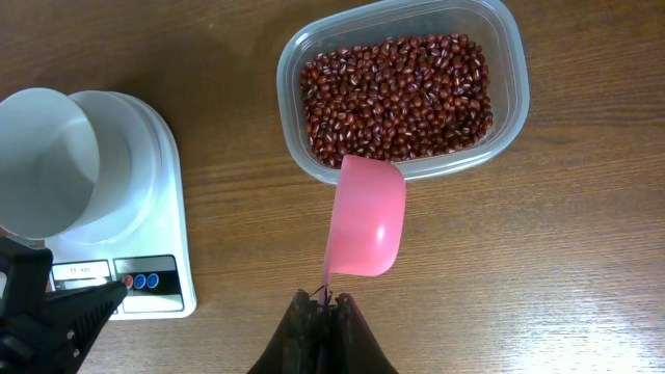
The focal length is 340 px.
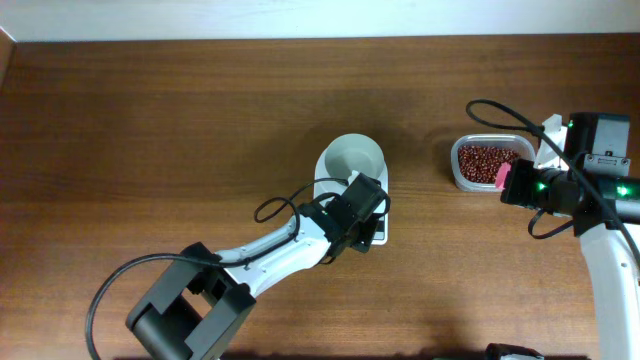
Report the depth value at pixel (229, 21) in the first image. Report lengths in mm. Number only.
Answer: 331
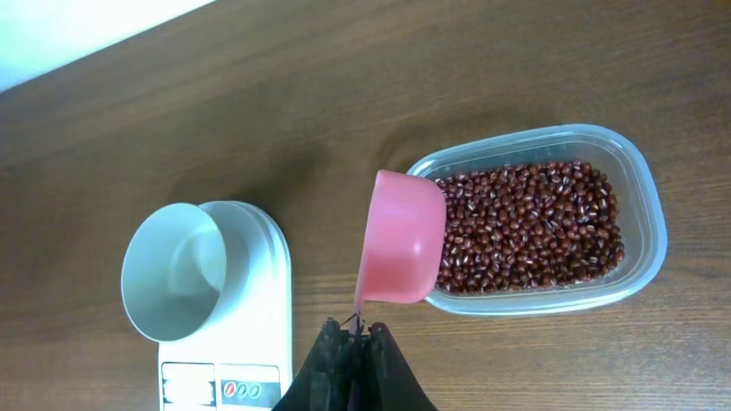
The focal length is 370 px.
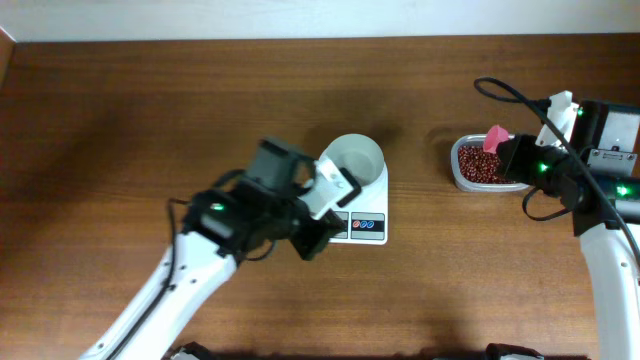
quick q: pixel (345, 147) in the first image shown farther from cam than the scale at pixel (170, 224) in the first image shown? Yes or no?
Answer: no
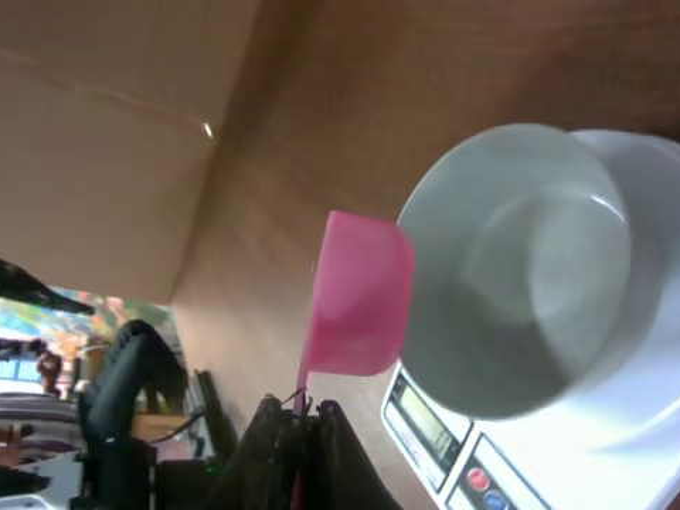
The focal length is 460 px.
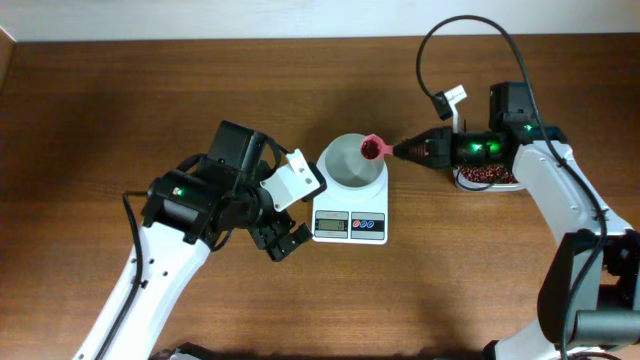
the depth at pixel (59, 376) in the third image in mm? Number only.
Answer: 462
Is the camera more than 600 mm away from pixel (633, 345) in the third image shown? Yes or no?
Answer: no
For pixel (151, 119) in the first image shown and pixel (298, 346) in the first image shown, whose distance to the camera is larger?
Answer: pixel (151, 119) in the first image shown
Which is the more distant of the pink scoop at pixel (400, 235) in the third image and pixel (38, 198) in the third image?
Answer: pixel (38, 198) in the third image
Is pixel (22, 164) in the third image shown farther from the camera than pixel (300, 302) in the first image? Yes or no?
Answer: yes
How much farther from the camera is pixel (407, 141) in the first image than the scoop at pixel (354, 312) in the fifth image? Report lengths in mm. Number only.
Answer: 134
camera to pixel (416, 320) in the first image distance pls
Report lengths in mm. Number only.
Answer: 291
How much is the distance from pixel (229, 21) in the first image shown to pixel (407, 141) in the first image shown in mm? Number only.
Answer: 219
